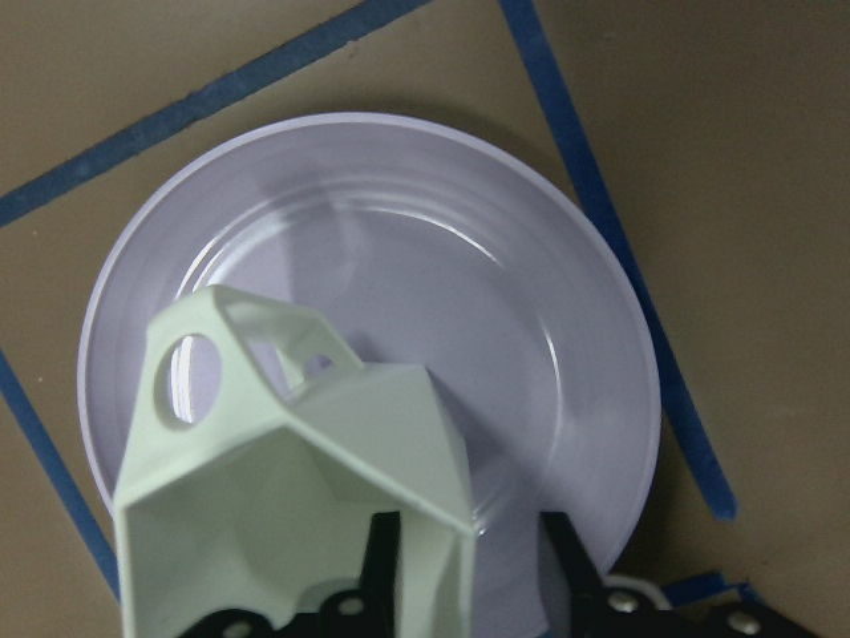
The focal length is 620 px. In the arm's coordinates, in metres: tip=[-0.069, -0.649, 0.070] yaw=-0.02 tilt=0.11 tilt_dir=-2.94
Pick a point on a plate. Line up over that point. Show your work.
Plate: pixel (444, 258)
Going straight down, the gripper lands at: (476, 542)
Gap right in the image ≈ -0.013 m
Gap up in the image ≈ 0.072 m
Image right, in the arm's axes = (cos(yaw), sin(yaw)) = (cos(-0.02), sin(-0.02)) = (1.000, -0.020)
Image up, in the arm's axes = (-sin(yaw), cos(yaw)) = (0.020, 1.000)
Move = gap right × image right + gap up × image up = -0.013 × (1.000, -0.020) + 0.072 × (0.020, 1.000) = (-0.012, 0.072) m
New position = tip + move = (-0.069, -0.649) + (-0.012, 0.072) = (-0.081, -0.577) m
Length of the move = √((-0.012)² + 0.072²) = 0.073 m
Lined up before the move (within 0.02 m)? 0.073 ≥ 0.02, so no
